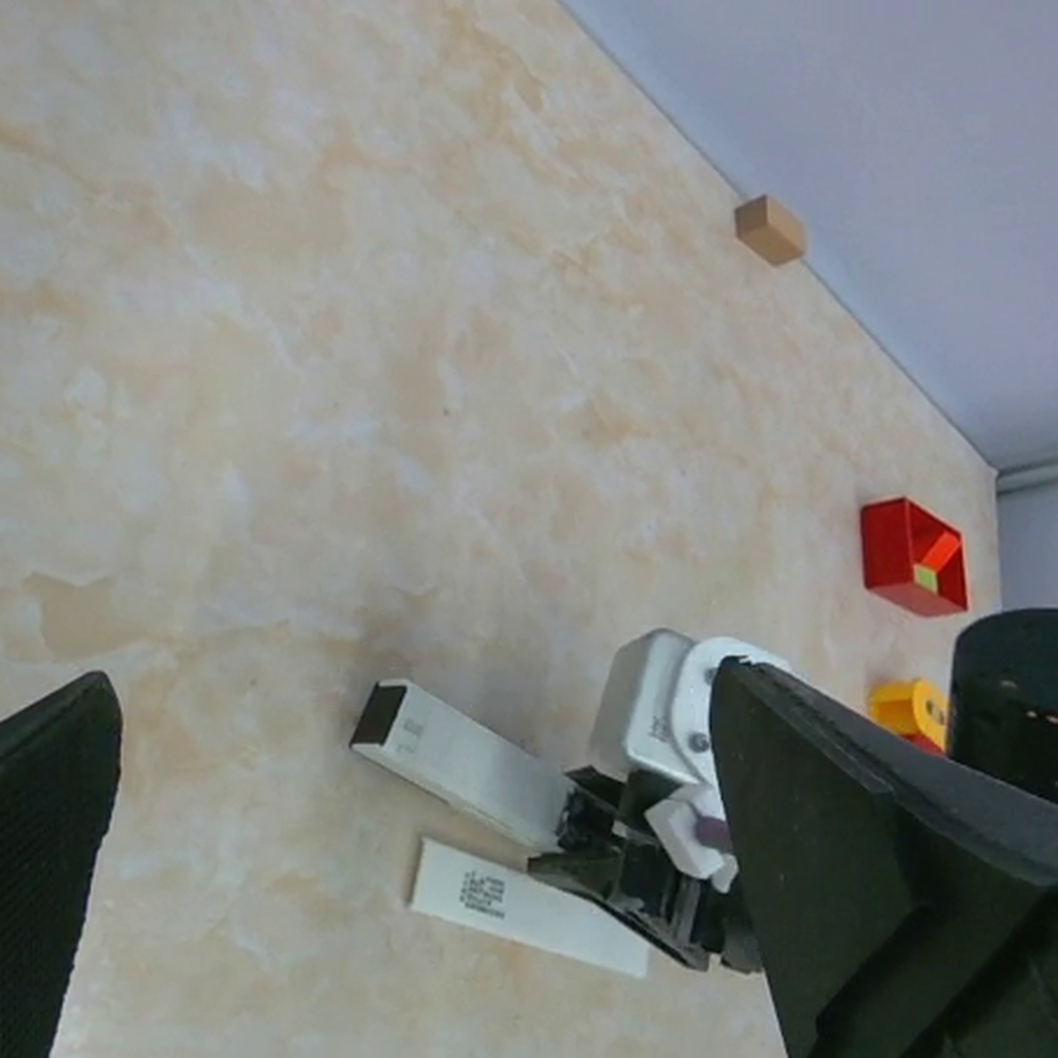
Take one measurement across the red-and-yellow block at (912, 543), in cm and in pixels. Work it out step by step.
Physical size ~ 8.2 cm
Opposite edges: (909, 502), (918, 613)
Size in the image = sqrt((918 - 909)**2 + (613 - 502)**2) = 111 px
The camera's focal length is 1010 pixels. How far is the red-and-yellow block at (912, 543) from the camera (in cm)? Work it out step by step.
Depth = focal length * physical size / size in the image = 1010 * 8.2 / 111 = 74.6 cm
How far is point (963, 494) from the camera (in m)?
0.882
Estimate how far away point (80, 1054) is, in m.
0.305
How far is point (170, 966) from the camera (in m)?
0.329
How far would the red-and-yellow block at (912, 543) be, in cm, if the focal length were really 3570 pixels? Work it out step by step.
Depth = focal length * physical size / size in the image = 3570 * 8.2 / 111 = 263.7 cm
